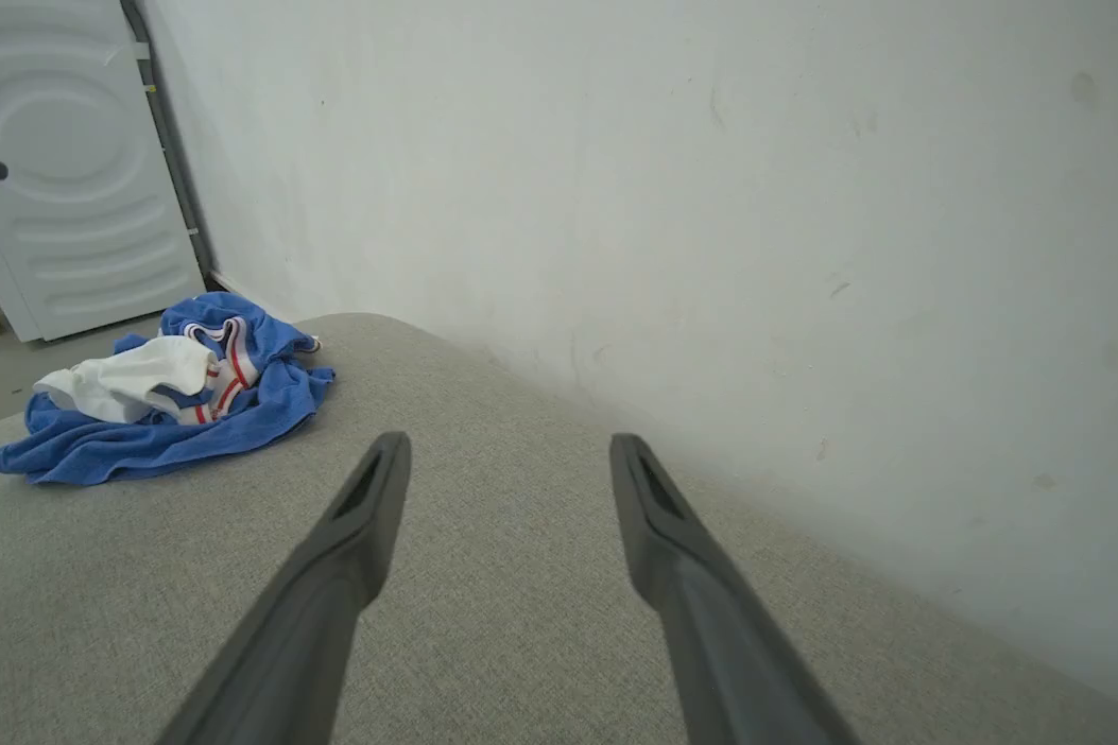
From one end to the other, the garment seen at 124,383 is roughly 12cm.
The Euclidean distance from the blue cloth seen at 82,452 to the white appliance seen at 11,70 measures 133cm.
